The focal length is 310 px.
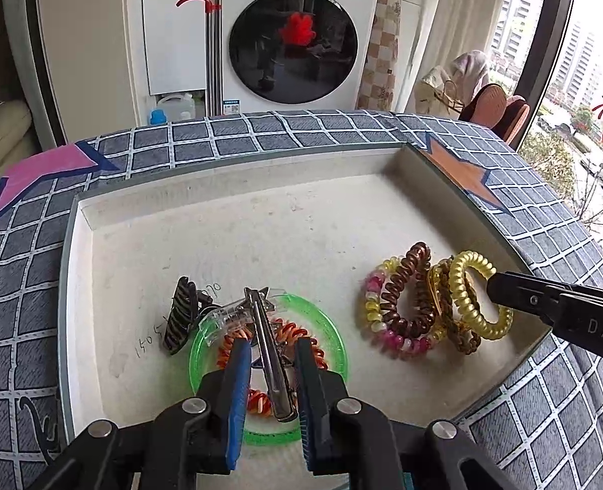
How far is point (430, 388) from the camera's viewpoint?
0.505ft

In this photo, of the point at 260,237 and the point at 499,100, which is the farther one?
the point at 499,100

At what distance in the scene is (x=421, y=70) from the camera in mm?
1058

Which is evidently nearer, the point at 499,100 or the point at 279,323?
the point at 279,323

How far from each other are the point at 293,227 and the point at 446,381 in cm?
14.7

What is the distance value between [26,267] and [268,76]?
112.4cm

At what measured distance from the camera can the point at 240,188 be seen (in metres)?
0.236

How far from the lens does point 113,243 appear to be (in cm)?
19.2

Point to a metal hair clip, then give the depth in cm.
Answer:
(266, 351), 12.2 cm

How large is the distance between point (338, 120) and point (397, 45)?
114.0 cm

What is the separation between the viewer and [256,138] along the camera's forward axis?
0.312m

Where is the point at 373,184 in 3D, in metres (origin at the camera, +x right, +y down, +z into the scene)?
(0.067, -0.056, 0.279)

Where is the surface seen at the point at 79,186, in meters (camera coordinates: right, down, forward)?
(-0.206, -0.060, 0.234)

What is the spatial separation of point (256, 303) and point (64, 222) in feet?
0.631

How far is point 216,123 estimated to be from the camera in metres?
0.323

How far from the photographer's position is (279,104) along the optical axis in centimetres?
117.4

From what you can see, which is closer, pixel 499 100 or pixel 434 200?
pixel 434 200

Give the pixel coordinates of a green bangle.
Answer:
(319,325)

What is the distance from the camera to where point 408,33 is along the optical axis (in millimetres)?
1159
